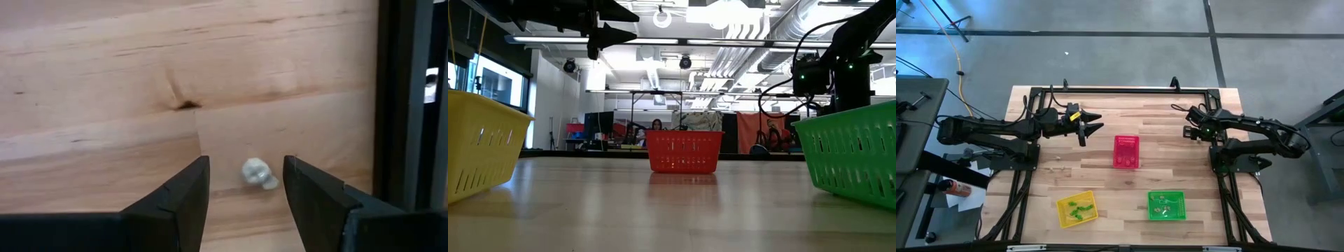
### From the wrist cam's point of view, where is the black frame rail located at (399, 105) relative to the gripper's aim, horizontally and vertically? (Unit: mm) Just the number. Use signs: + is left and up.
(-66, 29)

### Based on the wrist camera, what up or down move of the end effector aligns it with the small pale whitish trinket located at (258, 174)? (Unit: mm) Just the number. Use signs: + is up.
-9

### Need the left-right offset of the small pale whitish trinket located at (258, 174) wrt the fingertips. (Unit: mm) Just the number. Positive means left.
-5

